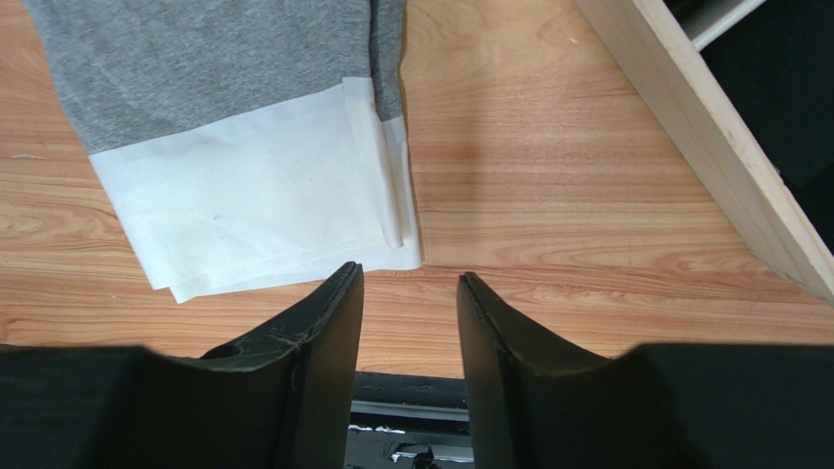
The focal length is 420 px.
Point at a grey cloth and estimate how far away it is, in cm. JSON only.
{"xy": [166, 66], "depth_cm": 19.2}
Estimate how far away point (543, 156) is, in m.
0.188
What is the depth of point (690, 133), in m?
0.155
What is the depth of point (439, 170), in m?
0.196
